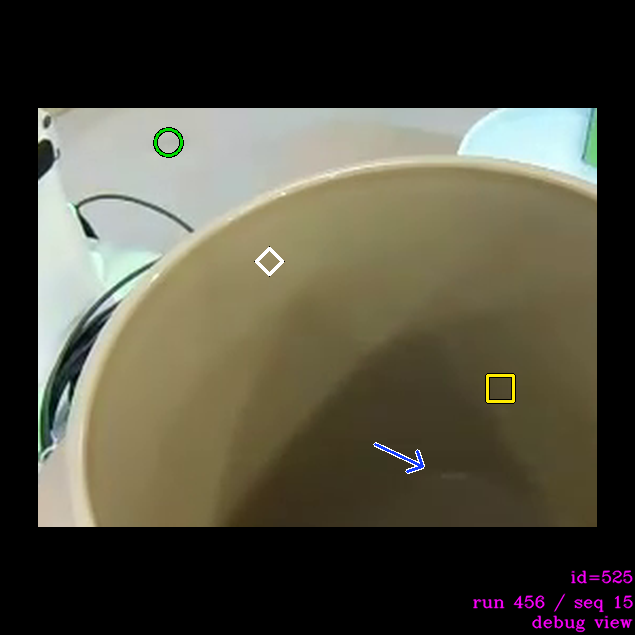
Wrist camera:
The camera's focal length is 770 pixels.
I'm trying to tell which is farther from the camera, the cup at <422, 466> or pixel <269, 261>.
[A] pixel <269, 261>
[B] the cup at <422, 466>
B
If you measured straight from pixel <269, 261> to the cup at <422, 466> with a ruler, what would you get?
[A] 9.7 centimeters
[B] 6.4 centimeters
B
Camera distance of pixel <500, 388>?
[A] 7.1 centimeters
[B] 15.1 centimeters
B
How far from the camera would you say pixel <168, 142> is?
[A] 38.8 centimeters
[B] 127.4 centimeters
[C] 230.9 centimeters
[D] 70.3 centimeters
C
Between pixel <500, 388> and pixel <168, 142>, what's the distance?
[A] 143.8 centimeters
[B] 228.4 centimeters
B
